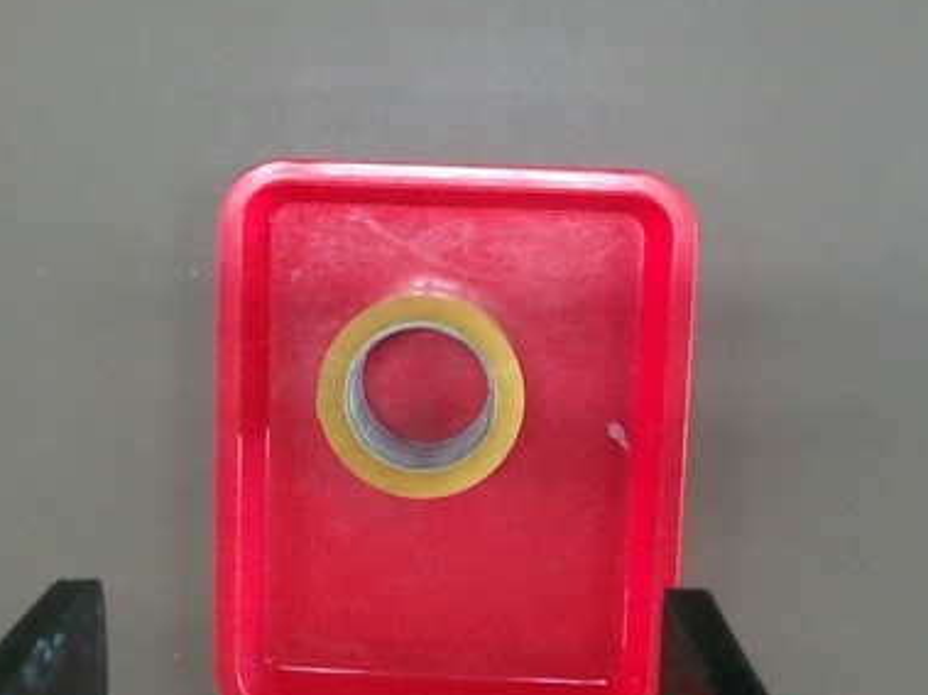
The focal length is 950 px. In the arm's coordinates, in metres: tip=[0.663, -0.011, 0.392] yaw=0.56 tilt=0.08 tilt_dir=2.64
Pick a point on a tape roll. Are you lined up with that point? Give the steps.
Tape roll: at (407, 468)
Going straight down, the gripper lands at: (456, 334)
Offset right in the image ≈ -0.026 m
Offset up in the image ≈ -0.068 m
Image right, in the arm's axes = (cos(yaw), sin(yaw)) = (cos(0.56), sin(0.56)) = (0.847, 0.531)
Image up, in the arm's axes = (-sin(yaw), cos(yaw)) = (-0.531, 0.847)
Move = offset right × image right + offset up × image up = -0.026 × (0.847, 0.531) + (-0.068) × (-0.531, 0.847) = (0.014, -0.071) m
Goal = tip + move = (0.663, -0.011) + (0.014, -0.071) = (0.677, -0.082) m
Distance to move = √(0.014² + (-0.071)²) = 0.072 m
Lined up (within 0.02 m)? 0.072 ≥ 0.02, so no
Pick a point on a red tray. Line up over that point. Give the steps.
Red tray: at (488, 610)
Going straight down, the gripper lands at: (456, 334)
Offset right in the image ≈ 0.017 m
Offset up in the image ≈ -0.169 m
Image right, in the arm's axes = (cos(yaw), sin(yaw)) = (cos(0.56), sin(0.56)) = (0.847, 0.531)
Image up, in the arm's axes = (-sin(yaw), cos(yaw)) = (-0.531, 0.847)
Move = offset right × image right + offset up × image up = 0.017 × (0.847, 0.531) + (-0.169) × (-0.531, 0.847) = (0.104, -0.134) m
Goal = tip + move = (0.663, -0.011) + (0.104, -0.134) = (0.767, -0.145) m
Distance to move = √(0.104² + (-0.134)²) = 0.170 m
Already lined up (within 0.02 m)? 0.170 ≥ 0.02, so no
